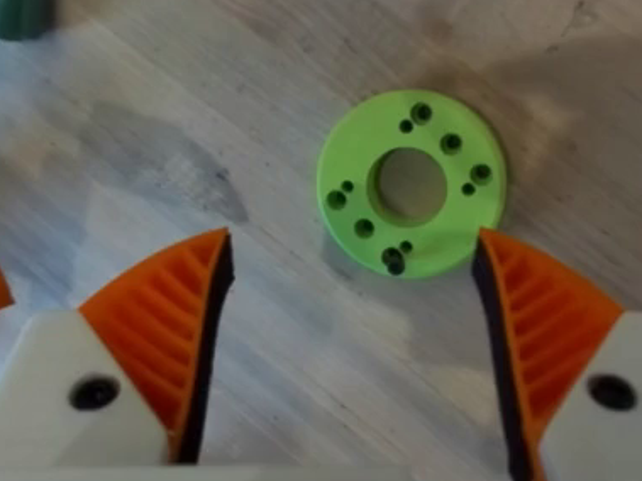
What's the length of the vector from the surface at [586, 75] to the green disc at [410, 185]? I need it in centimetres. Just the number. 9.2
Camera distance of the green disc at [410, 185]? I need it in centimetres. Just the number. 30.1
how far is the surface at [344, 270] from the surface at [309, 143] in real life
I need it in centimetres. Just the number. 6.8
Is the surface at [251, 315] in front of the surface at [346, 151], as seen from the camera? Return a boolean. False
Quick one: depth of the surface at [349, 170]? I need it in centimetres. Just the number. 29.1
Which is the far one, the surface at [586, 75] or the surface at [309, 143]? surface at [309, 143]
Please tell me the depth of the surface at [344, 270] as seen from the camera. I need it in centimetres. Just the number. 32.4
Could you estimate how far the surface at [424, 381] is from the camera? I need it in centimetres. Just the number. 32.8
